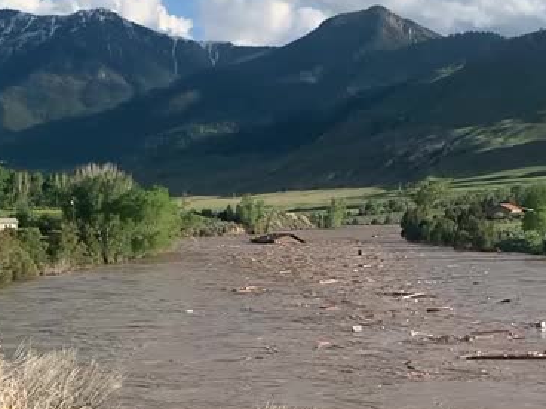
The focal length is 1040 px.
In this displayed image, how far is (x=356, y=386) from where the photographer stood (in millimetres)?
30140

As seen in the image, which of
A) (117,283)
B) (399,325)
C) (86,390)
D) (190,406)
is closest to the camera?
(86,390)

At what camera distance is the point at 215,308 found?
53.3m

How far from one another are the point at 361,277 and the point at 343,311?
2040 centimetres

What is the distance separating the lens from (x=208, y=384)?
30.8 metres

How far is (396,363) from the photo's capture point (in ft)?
112

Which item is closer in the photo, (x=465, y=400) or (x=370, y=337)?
(x=465, y=400)

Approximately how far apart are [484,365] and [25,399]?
2244cm

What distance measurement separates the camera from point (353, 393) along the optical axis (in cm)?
2899

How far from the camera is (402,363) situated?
112 feet

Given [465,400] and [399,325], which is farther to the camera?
[399,325]

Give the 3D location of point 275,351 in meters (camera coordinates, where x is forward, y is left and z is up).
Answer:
(37.31, -0.08, -5.32)

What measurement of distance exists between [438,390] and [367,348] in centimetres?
870

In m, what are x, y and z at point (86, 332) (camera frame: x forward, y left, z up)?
(44.05, 7.86, -5.43)

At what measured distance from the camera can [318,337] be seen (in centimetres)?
4125

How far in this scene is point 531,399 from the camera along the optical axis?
27.8 meters

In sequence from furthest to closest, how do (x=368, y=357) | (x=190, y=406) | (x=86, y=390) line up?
(x=368, y=357)
(x=190, y=406)
(x=86, y=390)

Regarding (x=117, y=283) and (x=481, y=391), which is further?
(x=117, y=283)

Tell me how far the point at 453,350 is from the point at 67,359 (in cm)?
2223

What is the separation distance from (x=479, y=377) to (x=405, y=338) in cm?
897

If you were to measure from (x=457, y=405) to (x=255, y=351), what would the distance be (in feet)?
38.0

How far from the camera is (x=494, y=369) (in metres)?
32.7

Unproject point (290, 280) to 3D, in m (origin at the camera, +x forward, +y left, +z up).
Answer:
(70.68, -1.17, -5.22)
